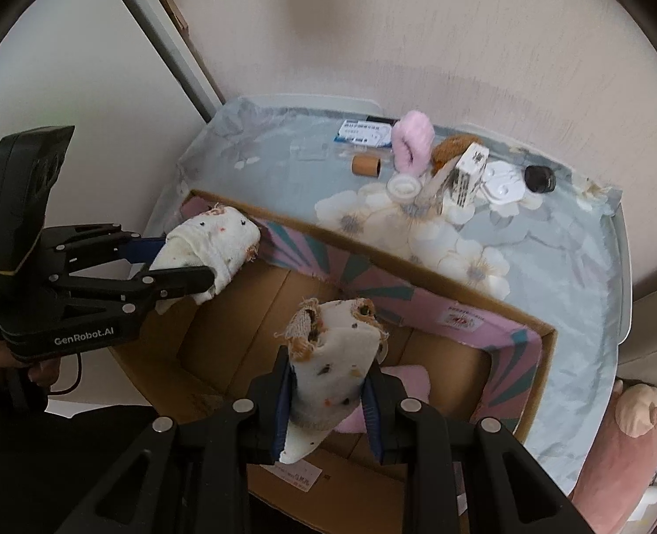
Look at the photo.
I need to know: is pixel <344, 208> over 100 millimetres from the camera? yes
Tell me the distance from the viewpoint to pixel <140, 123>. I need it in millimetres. 301 millimetres
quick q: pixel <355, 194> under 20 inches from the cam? yes
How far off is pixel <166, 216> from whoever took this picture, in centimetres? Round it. 36 centimetres
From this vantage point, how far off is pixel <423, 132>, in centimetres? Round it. 26 centimetres
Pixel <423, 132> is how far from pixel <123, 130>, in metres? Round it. 0.41 metres
